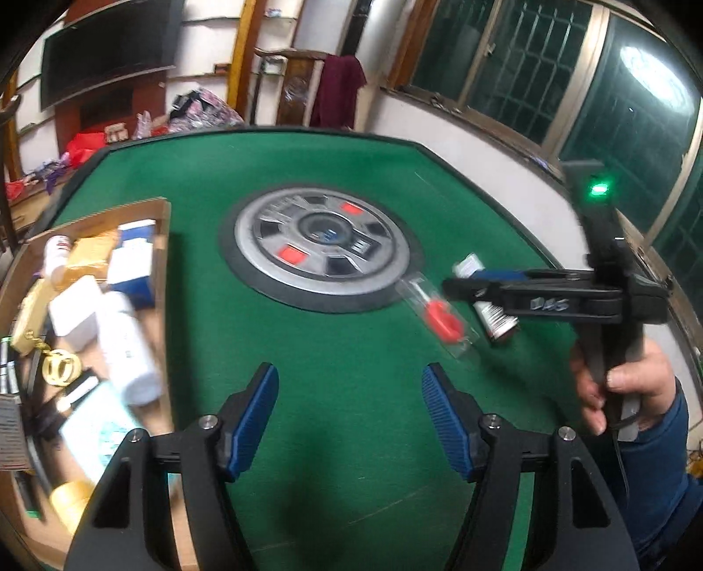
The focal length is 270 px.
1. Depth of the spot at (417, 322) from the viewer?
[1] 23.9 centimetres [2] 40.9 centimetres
1
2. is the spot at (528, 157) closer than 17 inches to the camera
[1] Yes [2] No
2
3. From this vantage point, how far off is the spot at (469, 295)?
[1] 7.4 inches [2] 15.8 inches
1
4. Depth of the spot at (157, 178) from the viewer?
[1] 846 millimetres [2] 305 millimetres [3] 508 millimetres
2
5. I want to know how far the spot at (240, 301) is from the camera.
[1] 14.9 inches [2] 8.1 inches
2
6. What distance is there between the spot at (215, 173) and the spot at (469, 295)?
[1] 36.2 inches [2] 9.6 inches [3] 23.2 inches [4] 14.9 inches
4
